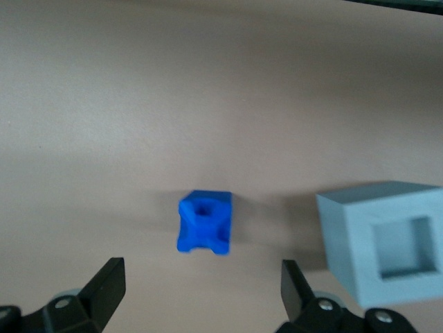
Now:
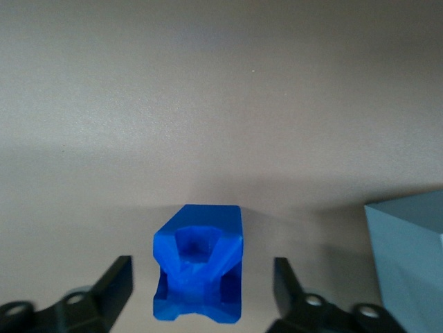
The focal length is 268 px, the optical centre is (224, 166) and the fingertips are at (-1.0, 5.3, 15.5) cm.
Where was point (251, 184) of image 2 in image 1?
[239, 177]
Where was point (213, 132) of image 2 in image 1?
[215, 140]
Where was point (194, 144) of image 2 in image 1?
[202, 149]
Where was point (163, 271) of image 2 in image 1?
[184, 221]
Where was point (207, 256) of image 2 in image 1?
[211, 214]
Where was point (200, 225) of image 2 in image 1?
[206, 198]
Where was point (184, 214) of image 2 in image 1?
[194, 193]
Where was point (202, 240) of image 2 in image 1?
[207, 207]
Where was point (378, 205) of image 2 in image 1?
[326, 194]
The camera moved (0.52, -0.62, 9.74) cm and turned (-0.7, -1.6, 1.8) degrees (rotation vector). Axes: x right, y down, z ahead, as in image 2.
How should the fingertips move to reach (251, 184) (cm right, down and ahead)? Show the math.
Match in image 1: (239, 177)
Lens distortion: small
With the camera's turn undone = (239, 177) rotated by (0.7, 1.6, -1.8) degrees = (247, 173)
Shift in y = 173 - 184 = -11 px
Pixels from centre = 173 - 166 = 7 px
Depth = (focal length · move down - pixels from centre · move ahead) / shift = (268 · (-0.62) - 7 · 9.74) / (-11) = (-166.16 - 68.18) / (-11) = -234.34 / (-11) = 21.3 cm
Right of the camera = (x - centre x) · depth / focal length = (251 - 224) · 21.3 / 268 = 2.1 cm
Down from the camera = (y - centre y) · depth / focal length = (184 - 166) · 21.3 / 268 = 1.4 cm
From the fingertips = (right, down, depth) - fingertips = (2.1, 1.4, 21.3) - (-1.0, 5.3, 15.5) = (3.1, -3.9, 5.8) cm
Between the fingers? no
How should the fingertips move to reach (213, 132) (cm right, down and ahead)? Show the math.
Match in image 1: (215, 140)
Lens distortion: small
With the camera's turn undone = (215, 140) rotated by (0.7, 1.6, -1.8) degrees = (222, 137)
Shift in x = 222 - 213 = 9 px, too small to triangulate
Depth by eye ≈ 21.2 cm
Right of the camera = (x - centre x) · depth / focal length = (213 - 224) · 21.2 / 268 = -0.9 cm
Down from the camera = (y - centre y) · depth / focal length = (132 - 166) · 21.2 / 268 = -2.7 cm
From the fingertips = (right, down, depth) - fingertips = (-0.9, -2.7, 21.2) - (-1.0, 5.3, 15.5) = (0.1, -8.0, 5.7) cm
Between the fingers? no
